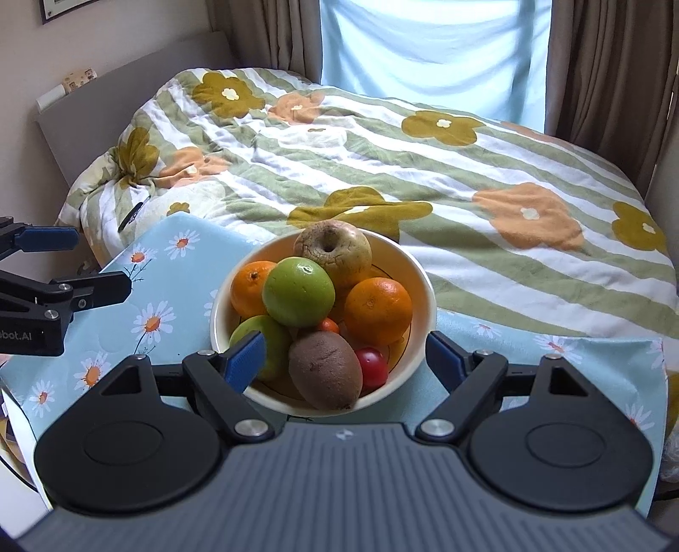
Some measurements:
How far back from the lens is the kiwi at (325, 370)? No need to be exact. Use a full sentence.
The range from the camera to the kiwi at (325, 370) is 20 cm.
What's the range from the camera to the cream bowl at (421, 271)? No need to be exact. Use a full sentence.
Measured from the camera, the cream bowl at (421, 271) is 29 cm away.
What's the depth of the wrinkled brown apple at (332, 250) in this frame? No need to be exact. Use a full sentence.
The estimated depth of the wrinkled brown apple at (332, 250) from the camera is 28 cm.
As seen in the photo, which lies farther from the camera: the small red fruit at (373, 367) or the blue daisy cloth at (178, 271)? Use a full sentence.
Depth comparison of the small red fruit at (373, 367) and the blue daisy cloth at (178, 271): the farther is the blue daisy cloth.
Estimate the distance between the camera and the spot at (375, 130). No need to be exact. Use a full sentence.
The spot at (375, 130) lies at roughly 96 cm from the camera.
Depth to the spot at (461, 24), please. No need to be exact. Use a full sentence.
Judging by eye, the spot at (461, 24) is 101 cm from the camera.
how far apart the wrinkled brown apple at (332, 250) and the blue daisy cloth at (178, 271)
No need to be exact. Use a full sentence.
The wrinkled brown apple at (332, 250) and the blue daisy cloth at (178, 271) sit about 22 cm from each other.
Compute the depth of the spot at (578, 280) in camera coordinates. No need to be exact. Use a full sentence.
The spot at (578, 280) appears at a camera distance of 50 cm.
